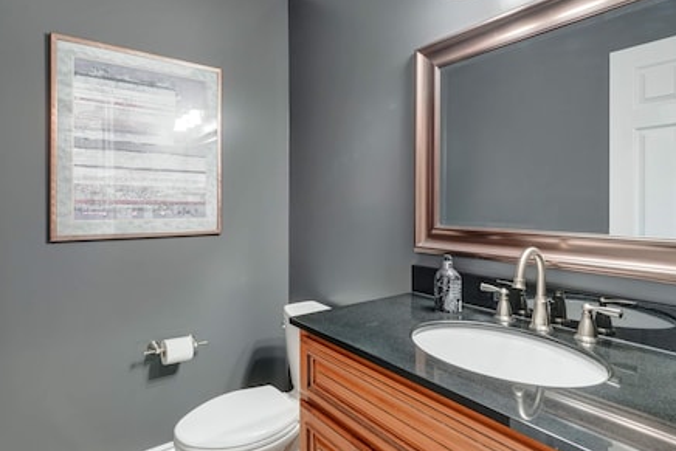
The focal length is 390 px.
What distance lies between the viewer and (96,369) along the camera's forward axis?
1.62 m

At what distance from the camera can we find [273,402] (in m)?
1.58

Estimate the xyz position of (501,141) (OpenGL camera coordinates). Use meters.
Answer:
(0.52, 0.28, -1.28)

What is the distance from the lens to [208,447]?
1284mm

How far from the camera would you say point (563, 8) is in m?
1.08

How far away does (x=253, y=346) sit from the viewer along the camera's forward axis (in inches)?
82.7

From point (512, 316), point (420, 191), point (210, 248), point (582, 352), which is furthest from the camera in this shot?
point (210, 248)

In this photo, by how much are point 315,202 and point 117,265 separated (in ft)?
3.17

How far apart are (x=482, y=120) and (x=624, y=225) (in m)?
0.52

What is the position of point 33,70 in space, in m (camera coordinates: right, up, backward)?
(-1.20, 0.61, -1.40)

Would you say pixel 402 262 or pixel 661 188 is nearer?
pixel 661 188

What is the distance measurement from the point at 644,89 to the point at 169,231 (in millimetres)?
1754

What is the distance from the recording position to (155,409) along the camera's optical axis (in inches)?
70.4

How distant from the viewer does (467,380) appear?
2.63 feet

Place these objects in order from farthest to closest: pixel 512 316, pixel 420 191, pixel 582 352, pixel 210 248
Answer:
1. pixel 210 248
2. pixel 420 191
3. pixel 512 316
4. pixel 582 352

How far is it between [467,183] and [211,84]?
4.25ft

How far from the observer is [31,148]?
1415 mm

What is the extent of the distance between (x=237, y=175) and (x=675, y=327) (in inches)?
67.8

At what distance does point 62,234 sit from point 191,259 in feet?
1.81

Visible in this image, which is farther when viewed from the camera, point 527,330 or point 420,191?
point 420,191

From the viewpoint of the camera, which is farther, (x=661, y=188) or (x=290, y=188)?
(x=290, y=188)

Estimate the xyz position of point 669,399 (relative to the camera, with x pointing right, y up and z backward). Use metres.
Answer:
(0.57, -0.30, -0.74)

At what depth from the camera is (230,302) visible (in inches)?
78.7
